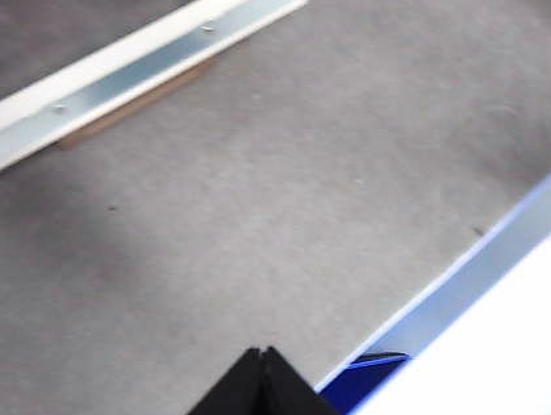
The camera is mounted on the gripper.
what depth is the surface at (351, 67) at
Give it in centimetres. No need to be exact. Answer in JSON. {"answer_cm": 50}
Tell me whether the surface at (133, 370) is closer to the camera than the surface at (138, 98). Answer in JSON. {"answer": true}
How far back from the lens is the surface at (150, 206), in centimetres? No need to be exact. Answer in JSON. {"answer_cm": 42}
